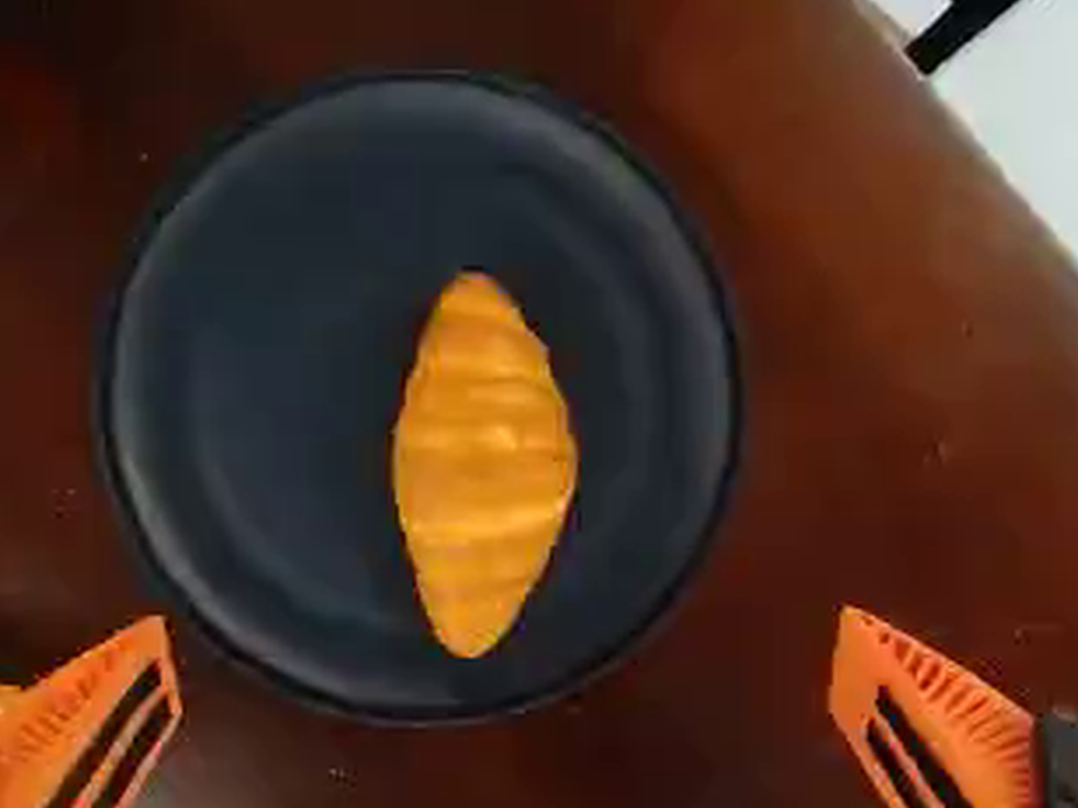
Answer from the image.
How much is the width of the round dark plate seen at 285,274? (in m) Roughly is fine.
0.25 meters
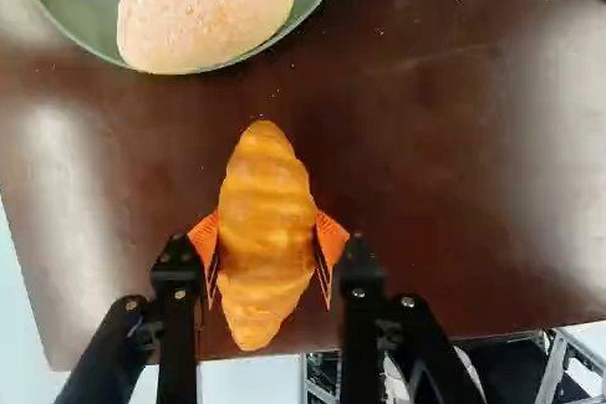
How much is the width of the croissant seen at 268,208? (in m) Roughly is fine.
0.05 meters
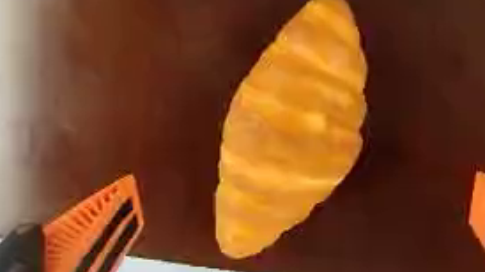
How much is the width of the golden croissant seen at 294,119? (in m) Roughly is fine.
0.07 meters
